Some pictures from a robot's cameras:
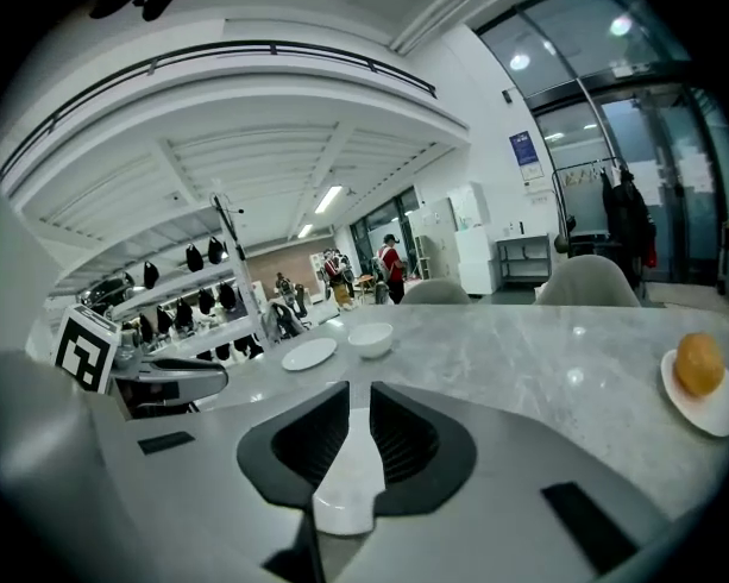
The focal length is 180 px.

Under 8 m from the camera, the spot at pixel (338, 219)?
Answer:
yes
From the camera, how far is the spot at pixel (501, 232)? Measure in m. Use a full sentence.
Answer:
In this image, the depth of the spot at pixel (501, 232) is roughly 2.32 m.
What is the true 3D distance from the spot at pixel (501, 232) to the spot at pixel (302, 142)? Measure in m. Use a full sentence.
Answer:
Measured point to point, the spot at pixel (501, 232) and the spot at pixel (302, 142) are 3.09 m apart.
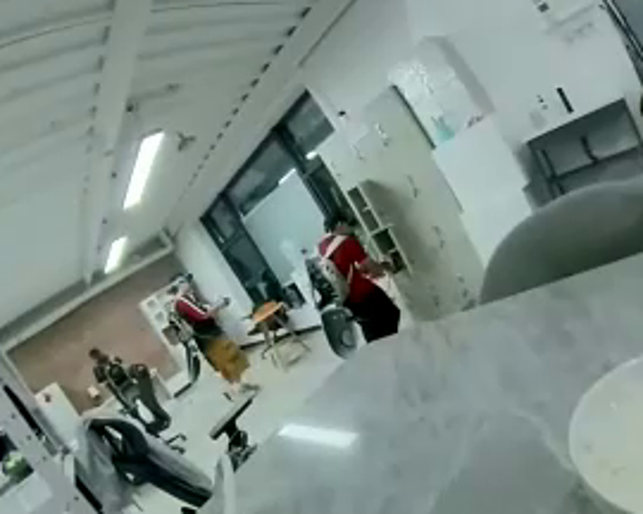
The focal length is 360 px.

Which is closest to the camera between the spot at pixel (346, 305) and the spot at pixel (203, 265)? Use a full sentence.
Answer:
For the spot at pixel (346, 305) versus the spot at pixel (203, 265), closer to the camera is the spot at pixel (346, 305).
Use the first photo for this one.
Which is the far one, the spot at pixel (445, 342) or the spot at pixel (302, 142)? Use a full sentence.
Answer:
Comparing the spot at pixel (445, 342) with the spot at pixel (302, 142), the object at greater depth is the spot at pixel (302, 142).
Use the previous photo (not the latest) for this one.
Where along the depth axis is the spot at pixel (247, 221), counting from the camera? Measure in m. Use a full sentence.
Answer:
Looking through the camera, the spot at pixel (247, 221) is about 3.58 m away.
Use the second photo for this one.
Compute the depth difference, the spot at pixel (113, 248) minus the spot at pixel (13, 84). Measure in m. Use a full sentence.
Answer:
Behind the spot at pixel (13, 84), at a greater camera distance, sits the spot at pixel (113, 248), by 2.42 m.
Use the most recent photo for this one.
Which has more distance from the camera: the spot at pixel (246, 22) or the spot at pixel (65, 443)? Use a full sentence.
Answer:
As for the spot at pixel (65, 443) and the spot at pixel (246, 22), the farther away is the spot at pixel (246, 22).
